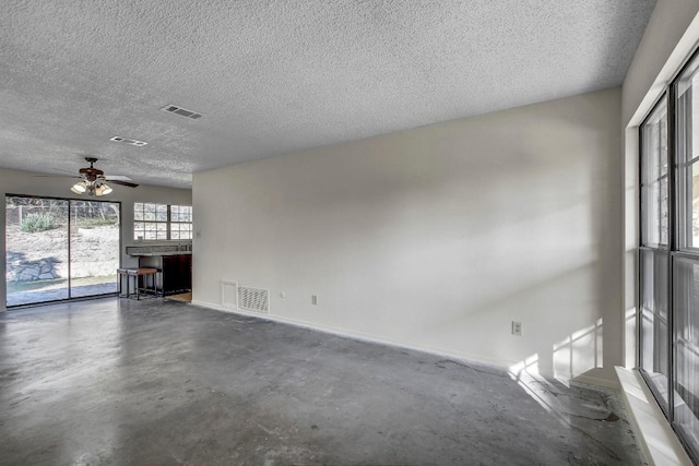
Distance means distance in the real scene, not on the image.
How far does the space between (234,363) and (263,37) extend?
9.94ft

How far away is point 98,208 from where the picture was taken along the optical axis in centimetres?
709

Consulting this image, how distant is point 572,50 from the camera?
86.4 inches

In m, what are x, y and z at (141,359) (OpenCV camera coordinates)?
(-2.28, 1.39, 3.52)

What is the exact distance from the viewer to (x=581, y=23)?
191 centimetres

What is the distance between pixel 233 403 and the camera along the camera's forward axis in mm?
2596

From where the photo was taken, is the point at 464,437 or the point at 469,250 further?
the point at 469,250

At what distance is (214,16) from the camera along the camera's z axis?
1.82 meters

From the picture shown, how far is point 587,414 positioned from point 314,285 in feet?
10.8

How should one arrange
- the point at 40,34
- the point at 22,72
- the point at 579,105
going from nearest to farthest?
the point at 40,34, the point at 22,72, the point at 579,105

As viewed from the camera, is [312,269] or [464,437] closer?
[464,437]

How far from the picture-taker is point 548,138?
3043mm

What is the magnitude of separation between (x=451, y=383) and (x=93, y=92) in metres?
4.04

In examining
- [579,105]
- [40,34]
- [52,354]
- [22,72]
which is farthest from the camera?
[52,354]

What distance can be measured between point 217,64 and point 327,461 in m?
2.76

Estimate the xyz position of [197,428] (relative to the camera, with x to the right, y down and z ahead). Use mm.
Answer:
(-1074, 1378, 2262)

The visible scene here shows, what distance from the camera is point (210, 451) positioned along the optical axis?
202 centimetres

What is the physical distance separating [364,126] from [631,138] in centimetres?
244

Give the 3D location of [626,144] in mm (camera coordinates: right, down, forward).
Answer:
(2223, -710, 2576)

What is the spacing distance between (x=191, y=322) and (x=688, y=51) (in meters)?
5.85

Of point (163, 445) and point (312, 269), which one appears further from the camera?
point (312, 269)

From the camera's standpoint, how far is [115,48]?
2.10 m

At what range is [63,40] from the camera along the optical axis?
6.60 feet
